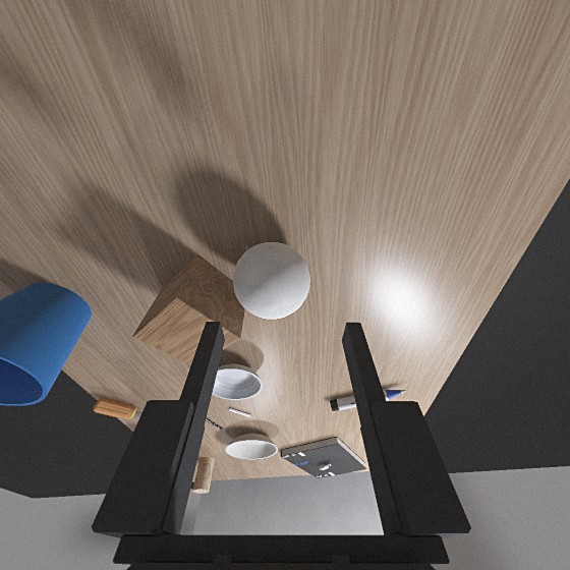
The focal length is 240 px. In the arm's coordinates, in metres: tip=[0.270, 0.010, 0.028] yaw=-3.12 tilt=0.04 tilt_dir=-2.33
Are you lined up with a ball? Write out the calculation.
Ball: at (271, 280)
Spot straight below the gripper: (282, 295)
Gap right in the image: about -0.008 m
Gap up in the image: about 0.010 m
Image right, in the arm's axes = (cos(yaw), sin(yaw)) = (cos(-3.12), sin(-3.12)) = (-1.000, -0.022)
Image up, in the arm's axes = (-sin(yaw), cos(yaw)) = (0.022, -1.000)
Move = gap right * image right + gap up * image up = -0.008 * (-1.000, -0.022) + 0.010 * (0.022, -1.000) = (0.008, -0.010) m
Target = tip + move = (0.270, 0.010) + (0.008, -0.010) = (0.278, 0.000) m
Length of the move = sqrt(0.008^2 + (-0.010)^2) = 0.013 m
Lined up (within 0.02 m)? 0.013 < 0.02, so yes
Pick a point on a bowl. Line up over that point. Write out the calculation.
Bowl: at (236, 383)
Spot straight below the gripper: (282, 295)
Gap right in the image: about -0.068 m
Gap up in the image: about -0.224 m
Image right, in the arm's axes = (cos(yaw), sin(yaw)) = (cos(-3.12), sin(-3.12)) = (-1.000, -0.022)
Image up, in the arm's axes = (-sin(yaw), cos(yaw)) = (0.022, -1.000)
Move = gap right * image right + gap up * image up = -0.068 * (-1.000, -0.022) + (-0.224) * (0.022, -1.000) = (0.063, 0.225) m
Target = tip + move = (0.270, 0.010) + (0.063, 0.225) = (0.333, 0.235) m
Length of the move = sqrt(0.063^2 + 0.225^2) = 0.234 m
Already lined up (within 0.02 m)? 0.234 >= 0.02, so no
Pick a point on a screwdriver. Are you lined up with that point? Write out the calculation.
Screwdriver: at (116, 408)
Spot straight below the gripper: (282, 295)
Gap right in the image: about -0.262 m
Gap up in the image: about -0.271 m
Image right, in the arm's axes = (cos(yaw), sin(yaw)) = (cos(-3.12), sin(-3.12)) = (-1.000, -0.022)
Image up, in the arm's axes = (-sin(yaw), cos(yaw)) = (0.022, -1.000)
Move = gap right * image right + gap up * image up = -0.262 * (-1.000, -0.022) + (-0.271) * (0.022, -1.000) = (0.256, 0.277) m
Target = tip + move = (0.270, 0.010) + (0.256, 0.277) = (0.526, 0.287) m
Length of the move = sqrt(0.256^2 + 0.277^2) = 0.377 m
Lined up (within 0.02 m)? 0.377 >= 0.02, so no
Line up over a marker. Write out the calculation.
Marker: at (350, 400)
Spot straight below the gripper: (282, 295)
Gap right in the image: about 0.113 m
Gap up in the image: about -0.275 m
Image right, in the arm's axes = (cos(yaw), sin(yaw)) = (cos(-3.12), sin(-3.12)) = (-1.000, -0.022)
Image up, in the arm's axes = (-sin(yaw), cos(yaw)) = (0.022, -1.000)
Move = gap right * image right + gap up * image up = 0.113 * (-1.000, -0.022) + (-0.275) * (0.022, -1.000) = (-0.119, 0.273) m
Target = tip + move = (0.270, 0.010) + (-0.119, 0.273) = (0.151, 0.283) m
Length of the move = sqrt((-0.119)^2 + 0.273^2) = 0.298 m
Already lined up (within 0.02 m)? 0.298 >= 0.02, so no
